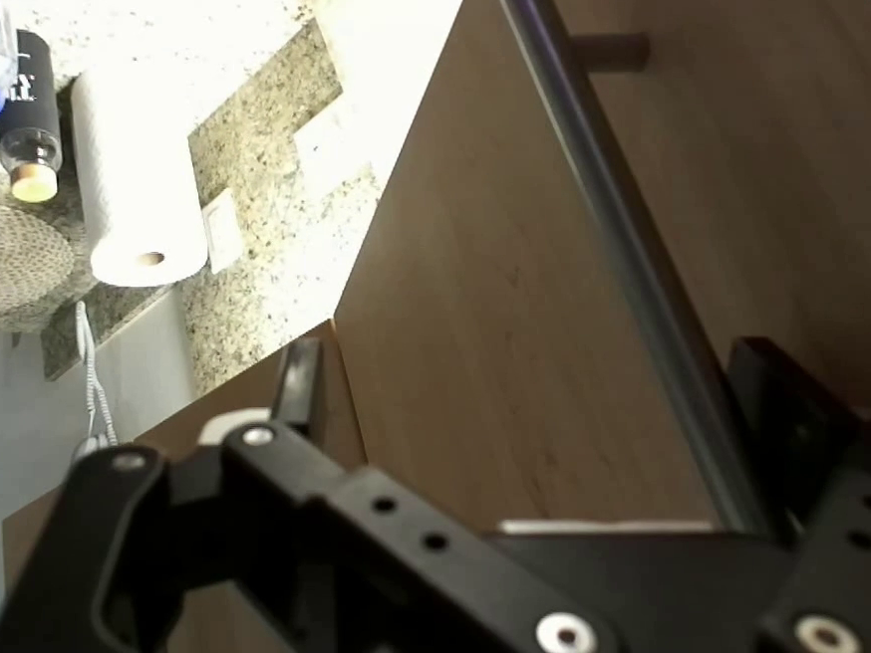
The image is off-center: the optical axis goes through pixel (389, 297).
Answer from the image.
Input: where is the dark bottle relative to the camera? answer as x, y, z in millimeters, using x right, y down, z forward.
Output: [-450, -203, 910]
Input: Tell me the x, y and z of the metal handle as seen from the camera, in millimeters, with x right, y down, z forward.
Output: [59, 21, 140]
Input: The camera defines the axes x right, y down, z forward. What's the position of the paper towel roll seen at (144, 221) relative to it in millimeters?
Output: [-327, -99, 968]
